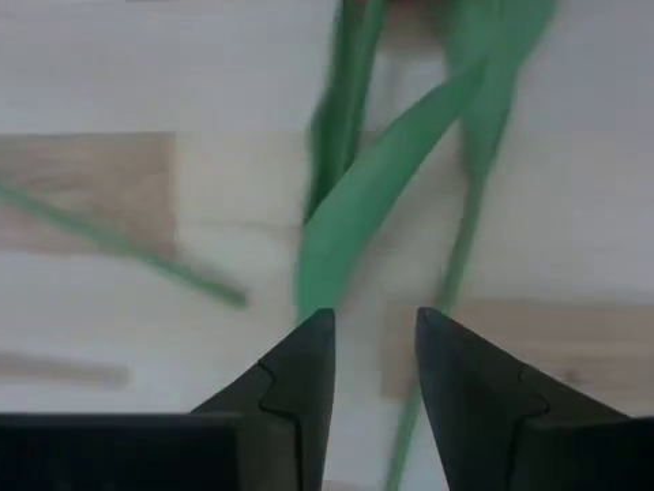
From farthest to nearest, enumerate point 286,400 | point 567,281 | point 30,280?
1. point 30,280
2. point 567,281
3. point 286,400

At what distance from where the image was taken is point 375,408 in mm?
151

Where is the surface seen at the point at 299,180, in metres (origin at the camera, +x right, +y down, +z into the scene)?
(-0.009, -0.021, 0.145)

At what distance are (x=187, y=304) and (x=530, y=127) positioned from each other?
0.423 feet

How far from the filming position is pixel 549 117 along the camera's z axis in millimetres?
124

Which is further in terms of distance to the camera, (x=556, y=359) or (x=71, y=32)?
(x=71, y=32)

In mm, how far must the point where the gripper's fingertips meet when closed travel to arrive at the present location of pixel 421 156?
50

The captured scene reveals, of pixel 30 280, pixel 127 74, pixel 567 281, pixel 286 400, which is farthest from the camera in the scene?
pixel 30 280

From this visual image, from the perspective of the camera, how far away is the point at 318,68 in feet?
0.453

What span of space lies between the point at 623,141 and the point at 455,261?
0.185 ft

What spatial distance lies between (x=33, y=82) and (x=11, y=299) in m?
0.088

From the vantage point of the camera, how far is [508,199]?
0.130 meters

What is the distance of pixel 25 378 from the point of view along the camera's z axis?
18.9cm

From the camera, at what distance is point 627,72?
11.8 cm

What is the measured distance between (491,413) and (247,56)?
0.416 feet

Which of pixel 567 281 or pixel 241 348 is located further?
pixel 241 348

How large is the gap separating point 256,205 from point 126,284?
62mm

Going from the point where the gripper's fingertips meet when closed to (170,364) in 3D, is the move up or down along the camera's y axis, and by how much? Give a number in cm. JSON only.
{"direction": "down", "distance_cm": 2.7}

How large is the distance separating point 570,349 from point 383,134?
0.283ft

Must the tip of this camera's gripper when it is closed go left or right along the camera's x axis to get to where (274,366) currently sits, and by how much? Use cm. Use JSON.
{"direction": "left", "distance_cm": 2.1}

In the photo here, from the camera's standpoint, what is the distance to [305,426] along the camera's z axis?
0.204ft

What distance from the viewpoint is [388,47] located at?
13.2 cm

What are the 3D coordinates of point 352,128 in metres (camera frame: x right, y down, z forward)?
(0.008, -0.036, 0.136)

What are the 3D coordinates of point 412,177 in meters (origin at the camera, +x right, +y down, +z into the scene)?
(0.026, -0.021, 0.136)

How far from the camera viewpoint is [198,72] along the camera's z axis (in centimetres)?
14.8

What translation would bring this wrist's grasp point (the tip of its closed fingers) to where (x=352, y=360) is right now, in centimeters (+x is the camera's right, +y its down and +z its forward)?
(-0.4, 2.0, 4.2)
